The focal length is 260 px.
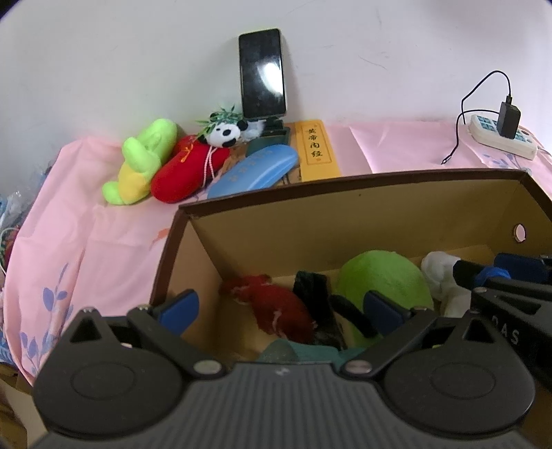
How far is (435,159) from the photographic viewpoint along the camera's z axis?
369 millimetres

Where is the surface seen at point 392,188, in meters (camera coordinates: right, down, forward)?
(0.081, -0.031, 0.183)

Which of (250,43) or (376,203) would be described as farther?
(250,43)

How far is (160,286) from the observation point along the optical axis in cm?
13.6

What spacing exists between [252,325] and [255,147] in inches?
11.68

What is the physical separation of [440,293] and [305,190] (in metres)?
0.145

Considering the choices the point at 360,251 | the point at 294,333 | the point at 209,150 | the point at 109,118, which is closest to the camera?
the point at 294,333

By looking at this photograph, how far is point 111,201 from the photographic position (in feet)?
1.217

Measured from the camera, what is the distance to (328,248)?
22.5 cm

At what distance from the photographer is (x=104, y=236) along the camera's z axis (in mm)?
333

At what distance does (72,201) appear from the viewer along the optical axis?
14.40 inches

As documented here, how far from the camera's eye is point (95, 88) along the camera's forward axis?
1.214 ft

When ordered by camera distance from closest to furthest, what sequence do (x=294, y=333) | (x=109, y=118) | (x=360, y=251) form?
1. (x=294, y=333)
2. (x=360, y=251)
3. (x=109, y=118)

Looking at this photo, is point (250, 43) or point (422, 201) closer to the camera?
point (422, 201)

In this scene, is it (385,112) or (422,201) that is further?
(385,112)

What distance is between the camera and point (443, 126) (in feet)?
1.451

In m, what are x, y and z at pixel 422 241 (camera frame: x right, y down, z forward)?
(0.135, 0.012, 0.229)

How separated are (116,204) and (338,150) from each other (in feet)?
1.295

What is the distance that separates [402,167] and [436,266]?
0.719 feet

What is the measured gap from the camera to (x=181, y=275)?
16.3 centimetres

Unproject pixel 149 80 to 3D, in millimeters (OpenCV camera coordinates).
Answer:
(-266, -291, 387)

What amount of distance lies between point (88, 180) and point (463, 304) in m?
0.609

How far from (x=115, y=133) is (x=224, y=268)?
470 mm
